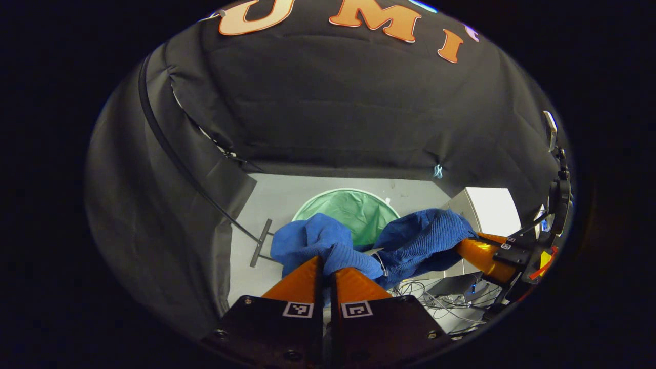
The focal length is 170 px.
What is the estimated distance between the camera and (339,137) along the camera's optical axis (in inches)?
30.76

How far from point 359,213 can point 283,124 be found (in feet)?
1.906

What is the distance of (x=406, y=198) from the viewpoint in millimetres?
1052

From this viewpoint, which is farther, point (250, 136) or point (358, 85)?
point (250, 136)

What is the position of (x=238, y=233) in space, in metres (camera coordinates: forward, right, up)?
(0.852, -0.543, -0.321)

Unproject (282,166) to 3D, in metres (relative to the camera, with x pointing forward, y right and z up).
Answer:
(1.009, -0.290, 0.152)

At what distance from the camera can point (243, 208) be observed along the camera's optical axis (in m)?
0.976

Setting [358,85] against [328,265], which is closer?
[328,265]

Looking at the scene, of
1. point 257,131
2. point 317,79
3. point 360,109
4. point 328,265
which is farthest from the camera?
point 257,131

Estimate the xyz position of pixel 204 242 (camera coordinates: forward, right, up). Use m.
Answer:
(0.681, -0.696, -0.351)

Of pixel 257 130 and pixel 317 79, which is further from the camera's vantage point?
pixel 257 130

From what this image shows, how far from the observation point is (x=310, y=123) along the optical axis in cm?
71.5

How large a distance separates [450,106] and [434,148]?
0.315 meters

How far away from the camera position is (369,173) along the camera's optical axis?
40.49 inches

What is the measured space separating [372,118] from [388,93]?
16.0 cm

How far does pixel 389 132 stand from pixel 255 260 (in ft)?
3.407

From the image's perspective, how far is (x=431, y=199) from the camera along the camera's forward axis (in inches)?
41.32

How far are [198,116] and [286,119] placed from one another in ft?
1.543

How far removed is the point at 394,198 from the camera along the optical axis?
3.432ft

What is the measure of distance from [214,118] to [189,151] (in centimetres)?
23.5

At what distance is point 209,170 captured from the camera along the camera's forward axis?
29.08 inches

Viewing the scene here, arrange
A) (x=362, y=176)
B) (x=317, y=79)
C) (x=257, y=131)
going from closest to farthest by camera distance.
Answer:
(x=317, y=79), (x=257, y=131), (x=362, y=176)

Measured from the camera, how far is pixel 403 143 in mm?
769
